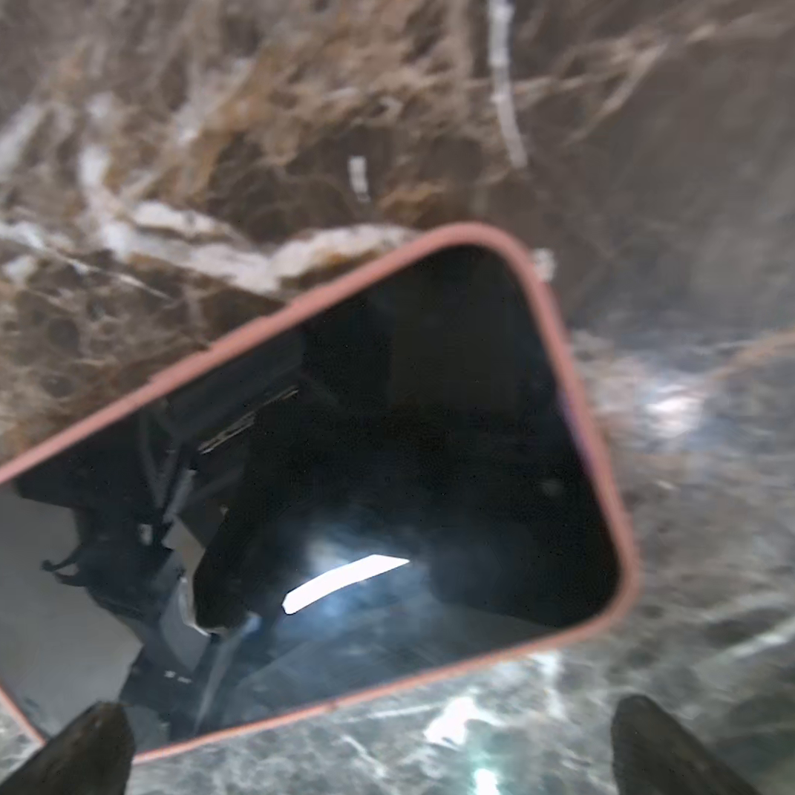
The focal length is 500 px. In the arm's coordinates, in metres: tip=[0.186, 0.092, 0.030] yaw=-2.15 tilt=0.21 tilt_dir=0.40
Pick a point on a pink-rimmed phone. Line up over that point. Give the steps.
Pink-rimmed phone: pixel (277, 493)
Going straight down, the gripper lands at: (381, 649)
Offset right in the picture ≈ -0.022 m
Offset up in the picture ≈ 0.035 m
Picture right, in the arm's axes = (cos(yaw), sin(yaw)) = (cos(-2.15), sin(-2.15)) = (-0.547, -0.837)
Picture up, in the arm's axes = (-sin(yaw), cos(yaw)) = (0.837, -0.547)
Move = offset right × picture right + offset up × picture up = -0.022 × (-0.547, -0.837) + 0.035 × (0.837, -0.547) = (0.041, -0.001) m
Target = tip + move = (0.186, 0.092) + (0.041, -0.001) = (0.227, 0.091) m
Distance to move = √(0.041² + (-0.001)²) = 0.041 m
Already lined up (within 0.02 m)? 0.041 ≥ 0.02, so no
